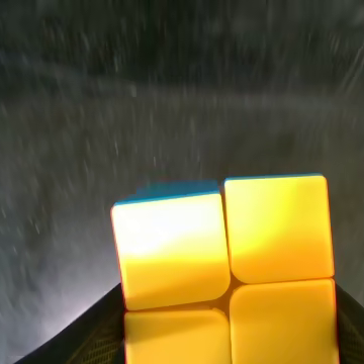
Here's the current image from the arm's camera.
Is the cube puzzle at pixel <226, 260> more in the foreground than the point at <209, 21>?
Yes
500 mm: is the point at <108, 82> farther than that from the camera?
No
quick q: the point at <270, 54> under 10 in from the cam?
Yes
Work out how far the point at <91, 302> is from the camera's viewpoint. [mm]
Around 194 mm
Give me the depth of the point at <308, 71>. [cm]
Around 19.7 cm
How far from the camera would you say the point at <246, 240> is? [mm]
Around 78 mm
